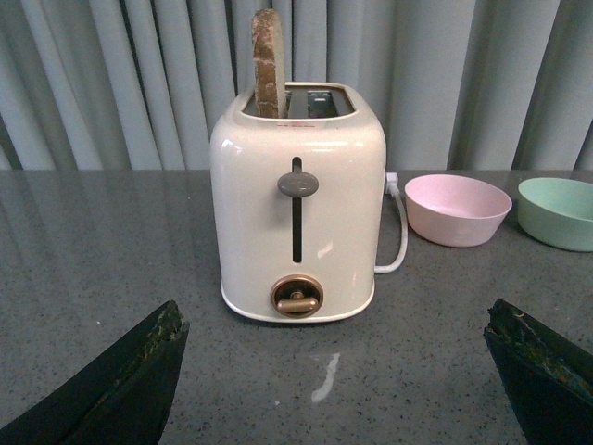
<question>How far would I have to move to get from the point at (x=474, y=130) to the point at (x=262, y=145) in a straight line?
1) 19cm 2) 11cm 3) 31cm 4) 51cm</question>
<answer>4)</answer>
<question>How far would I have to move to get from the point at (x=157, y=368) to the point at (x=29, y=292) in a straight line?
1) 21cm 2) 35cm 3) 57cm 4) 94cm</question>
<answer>2)</answer>
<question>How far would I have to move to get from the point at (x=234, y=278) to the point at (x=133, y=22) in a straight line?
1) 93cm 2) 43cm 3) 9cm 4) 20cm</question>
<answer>2)</answer>
